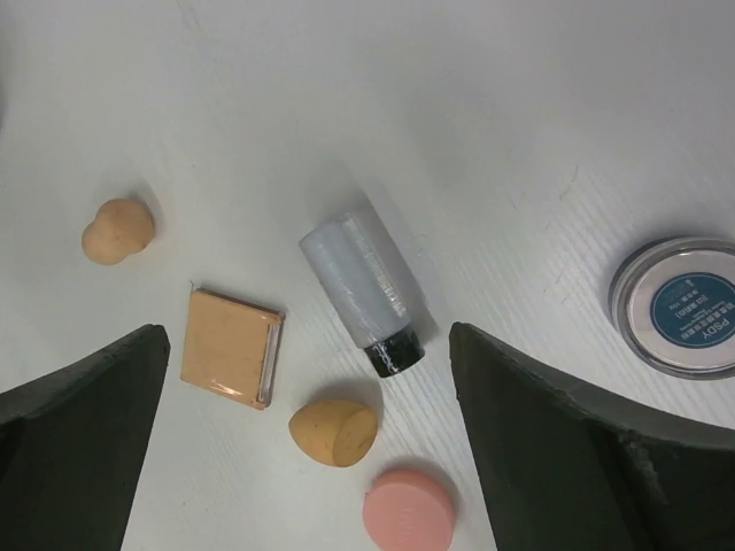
closest to cam between the pink round puff at (410,510) and the white-rimmed compact at (698,305)? Use a full sentence.
Of the two, the pink round puff at (410,510) and the white-rimmed compact at (698,305), the one nearest the camera is the white-rimmed compact.
How long is the orange sponge at (117,232) please? Roughly is fine. Use a full sentence.
The estimate for the length of the orange sponge at (117,232) is 5 cm.
Find the true width of the orange sponge at (117,232). Roughly is fine. Use a full sentence.
Width-wise, the orange sponge at (117,232) comes in at 4 cm.
Given the orange sponge at (117,232) and the grey-black tube at (363,288), return the one closer to the camera. Use a full sentence.
In the comparison between the orange sponge at (117,232) and the grey-black tube at (363,288), the closer to the camera is the grey-black tube.
